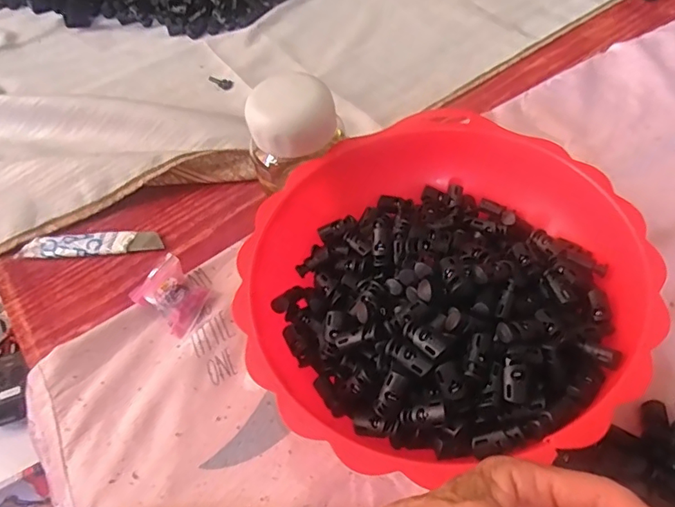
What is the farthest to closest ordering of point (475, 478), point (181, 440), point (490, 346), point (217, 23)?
point (217, 23), point (181, 440), point (490, 346), point (475, 478)

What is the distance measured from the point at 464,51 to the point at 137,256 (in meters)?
0.385

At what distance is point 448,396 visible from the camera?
26.0 centimetres

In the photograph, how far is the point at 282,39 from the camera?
0.584 m

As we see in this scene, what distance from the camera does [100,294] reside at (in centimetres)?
41.7

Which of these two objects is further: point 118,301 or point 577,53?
point 577,53

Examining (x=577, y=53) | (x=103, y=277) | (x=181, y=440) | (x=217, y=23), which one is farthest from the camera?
(x=217, y=23)

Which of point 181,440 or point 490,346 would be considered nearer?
point 490,346

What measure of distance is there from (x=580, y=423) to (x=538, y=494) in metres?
0.057

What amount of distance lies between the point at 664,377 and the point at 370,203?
0.233 metres

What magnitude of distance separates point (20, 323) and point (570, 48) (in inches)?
22.16

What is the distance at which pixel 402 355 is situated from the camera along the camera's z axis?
270mm

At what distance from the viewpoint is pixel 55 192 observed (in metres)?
0.469

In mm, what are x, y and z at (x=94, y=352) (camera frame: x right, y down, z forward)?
(-172, 71, 378)

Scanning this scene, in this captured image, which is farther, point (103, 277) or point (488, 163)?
point (103, 277)

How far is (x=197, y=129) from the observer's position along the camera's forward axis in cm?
49.2

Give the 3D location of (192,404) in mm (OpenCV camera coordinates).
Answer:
(-95, 101, 344)

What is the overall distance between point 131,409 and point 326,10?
19.17 inches

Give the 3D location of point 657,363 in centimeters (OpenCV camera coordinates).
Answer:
(20.8, 7.2, 31.1)

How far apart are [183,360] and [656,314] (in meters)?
0.301

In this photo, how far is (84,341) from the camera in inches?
15.00

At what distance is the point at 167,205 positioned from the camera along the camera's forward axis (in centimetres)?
46.0

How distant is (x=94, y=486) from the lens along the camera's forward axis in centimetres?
32.5
